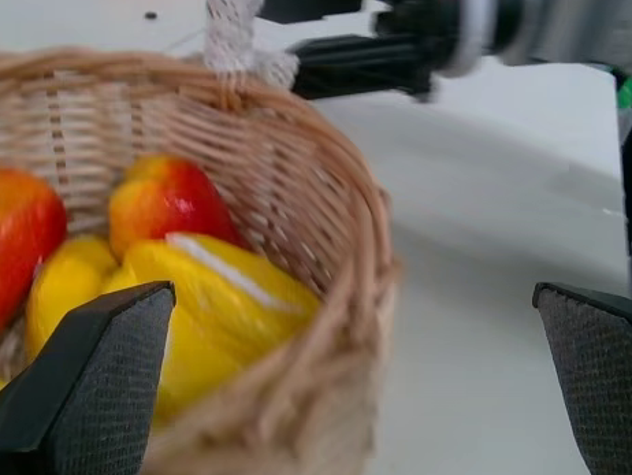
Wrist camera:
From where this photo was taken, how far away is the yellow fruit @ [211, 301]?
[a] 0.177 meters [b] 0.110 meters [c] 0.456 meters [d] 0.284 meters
[a]
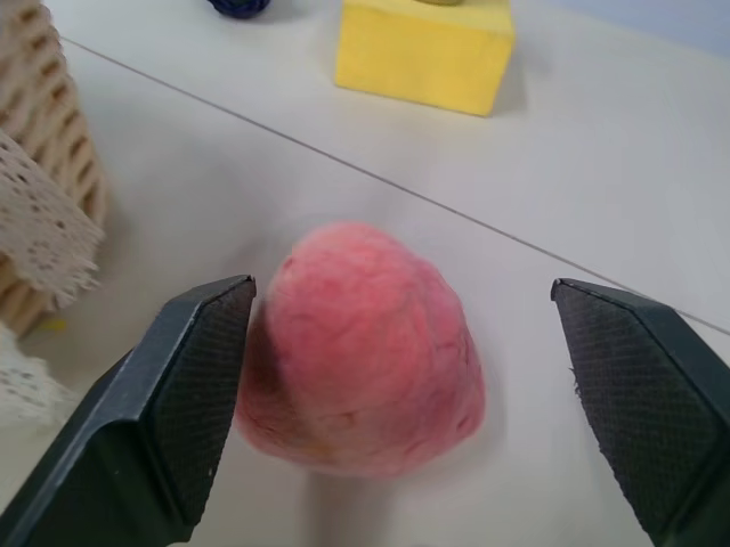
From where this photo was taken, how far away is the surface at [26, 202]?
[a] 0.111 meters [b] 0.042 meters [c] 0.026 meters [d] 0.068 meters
[a]
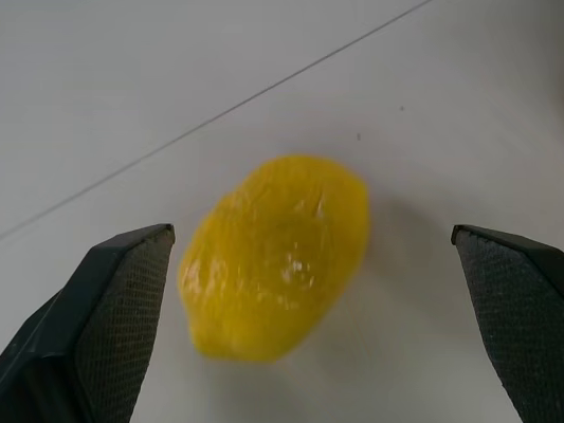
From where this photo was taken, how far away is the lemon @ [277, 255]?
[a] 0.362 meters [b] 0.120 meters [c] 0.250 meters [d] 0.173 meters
[b]
